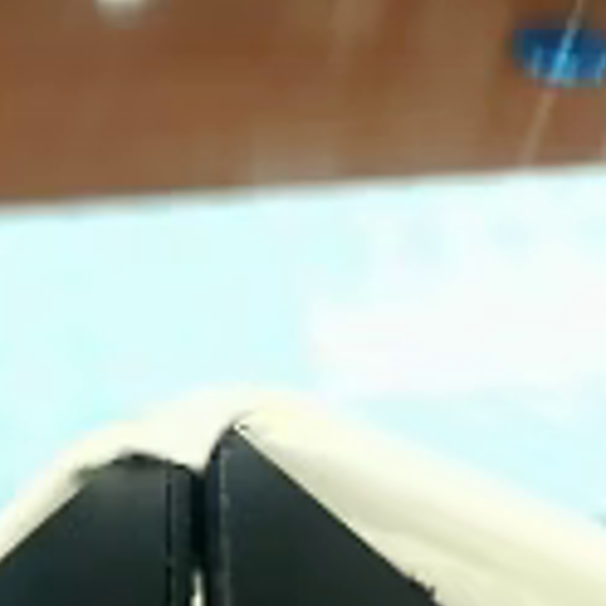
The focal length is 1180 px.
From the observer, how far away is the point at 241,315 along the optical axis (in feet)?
2.992

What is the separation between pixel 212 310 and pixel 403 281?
0.161m

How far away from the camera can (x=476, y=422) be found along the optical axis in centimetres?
86.6

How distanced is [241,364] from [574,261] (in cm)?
31.4

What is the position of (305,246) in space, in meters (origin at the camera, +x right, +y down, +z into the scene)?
(0.002, -0.047, 0.977)

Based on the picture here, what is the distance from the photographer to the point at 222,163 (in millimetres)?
1054

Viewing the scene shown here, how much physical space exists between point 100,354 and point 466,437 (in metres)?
0.273

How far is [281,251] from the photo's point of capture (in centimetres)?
96.8

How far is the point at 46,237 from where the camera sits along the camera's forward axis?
945 mm

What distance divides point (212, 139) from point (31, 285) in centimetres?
25.6

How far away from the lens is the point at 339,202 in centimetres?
102.2

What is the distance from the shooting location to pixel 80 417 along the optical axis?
0.819 m

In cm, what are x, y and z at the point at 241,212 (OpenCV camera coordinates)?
(-5.2, -7.7, 99.7)

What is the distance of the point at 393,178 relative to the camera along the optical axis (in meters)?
1.070

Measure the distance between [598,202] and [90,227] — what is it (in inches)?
17.76

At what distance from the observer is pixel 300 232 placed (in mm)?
989

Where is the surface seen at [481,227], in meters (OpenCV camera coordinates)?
(0.153, -0.065, 1.023)

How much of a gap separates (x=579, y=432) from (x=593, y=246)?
21.3cm
